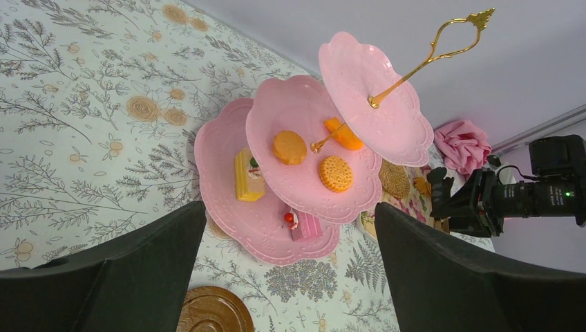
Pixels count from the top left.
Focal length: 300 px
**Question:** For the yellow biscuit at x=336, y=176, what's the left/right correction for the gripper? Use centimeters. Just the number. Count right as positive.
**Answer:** 5.3

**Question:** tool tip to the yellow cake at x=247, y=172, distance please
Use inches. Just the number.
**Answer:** 9.6

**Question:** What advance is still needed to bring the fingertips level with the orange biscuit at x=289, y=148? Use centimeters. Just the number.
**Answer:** 15.0

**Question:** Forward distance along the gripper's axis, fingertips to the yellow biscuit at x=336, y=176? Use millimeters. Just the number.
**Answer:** 144

